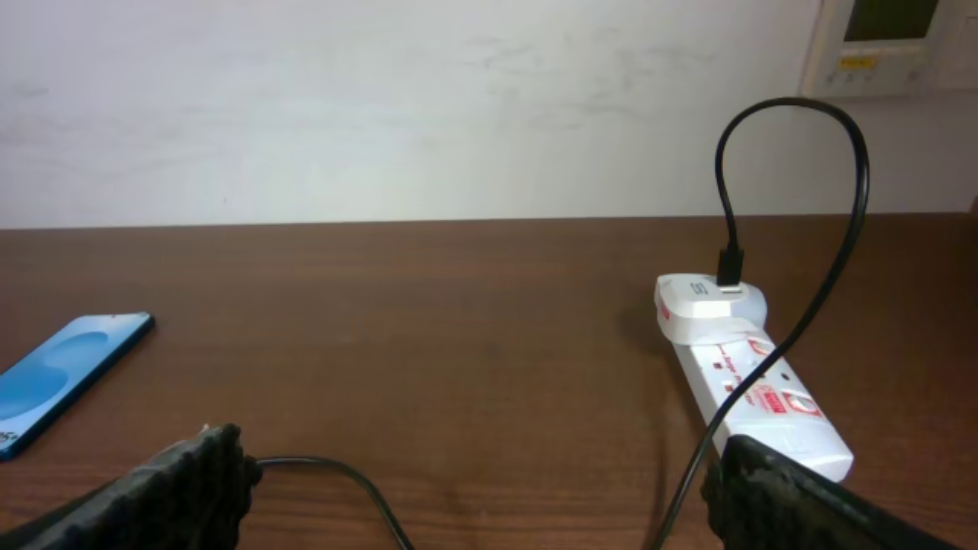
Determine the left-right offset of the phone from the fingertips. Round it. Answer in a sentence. In the left-right direction, the phone is displaced from the claw by 33 cm to the left.
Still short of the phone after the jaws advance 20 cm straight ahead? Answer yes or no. yes
